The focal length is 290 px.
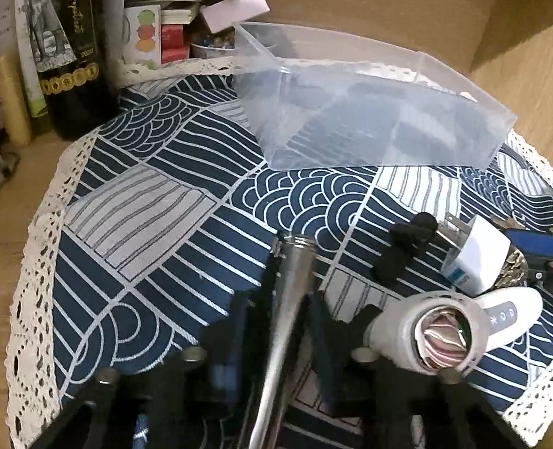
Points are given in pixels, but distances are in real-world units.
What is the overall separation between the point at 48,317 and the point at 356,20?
1.580 feet

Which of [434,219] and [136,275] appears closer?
[136,275]

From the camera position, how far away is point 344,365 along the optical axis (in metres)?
0.072

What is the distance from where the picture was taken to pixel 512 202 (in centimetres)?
22.5

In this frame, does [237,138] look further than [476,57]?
No

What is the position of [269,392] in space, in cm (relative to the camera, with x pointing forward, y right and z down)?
(8.8, -0.2, 5.8)

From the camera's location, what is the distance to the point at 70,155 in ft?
0.584

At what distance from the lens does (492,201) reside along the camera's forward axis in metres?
0.216

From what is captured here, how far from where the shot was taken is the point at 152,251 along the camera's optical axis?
0.133m

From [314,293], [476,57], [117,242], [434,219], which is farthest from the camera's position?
[476,57]

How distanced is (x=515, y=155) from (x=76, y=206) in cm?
50.6

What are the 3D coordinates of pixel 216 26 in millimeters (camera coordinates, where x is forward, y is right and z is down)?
(255, -66, -216)

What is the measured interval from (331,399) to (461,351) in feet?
0.196

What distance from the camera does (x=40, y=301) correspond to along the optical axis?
10.3 centimetres

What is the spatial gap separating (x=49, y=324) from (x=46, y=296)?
0.016 metres

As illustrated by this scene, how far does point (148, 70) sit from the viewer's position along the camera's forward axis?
0.231 m

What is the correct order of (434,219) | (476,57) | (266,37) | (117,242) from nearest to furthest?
1. (117,242)
2. (434,219)
3. (266,37)
4. (476,57)

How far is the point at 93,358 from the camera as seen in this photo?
0.092 metres

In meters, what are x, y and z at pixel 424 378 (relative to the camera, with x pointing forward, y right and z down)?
(0.064, 0.041, 0.043)

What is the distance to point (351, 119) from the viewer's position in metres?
0.169

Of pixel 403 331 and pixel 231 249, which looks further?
pixel 231 249

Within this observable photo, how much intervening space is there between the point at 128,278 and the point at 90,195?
0.233 ft

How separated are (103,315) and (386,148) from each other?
207mm
